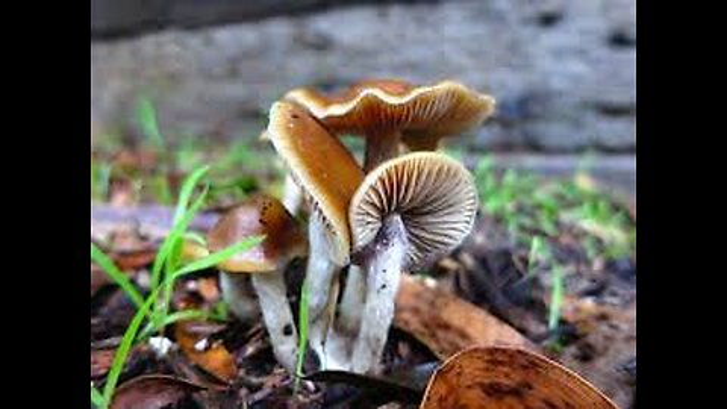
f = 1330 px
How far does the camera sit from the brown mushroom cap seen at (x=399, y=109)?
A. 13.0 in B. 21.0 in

A

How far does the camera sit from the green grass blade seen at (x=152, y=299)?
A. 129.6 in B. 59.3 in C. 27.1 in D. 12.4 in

D

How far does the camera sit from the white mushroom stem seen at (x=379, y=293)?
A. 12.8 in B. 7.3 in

A

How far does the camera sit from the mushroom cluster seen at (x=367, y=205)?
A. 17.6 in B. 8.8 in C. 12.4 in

C

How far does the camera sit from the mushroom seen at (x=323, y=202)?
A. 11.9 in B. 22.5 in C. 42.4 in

A

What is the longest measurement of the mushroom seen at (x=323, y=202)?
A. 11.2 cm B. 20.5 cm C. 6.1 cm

C

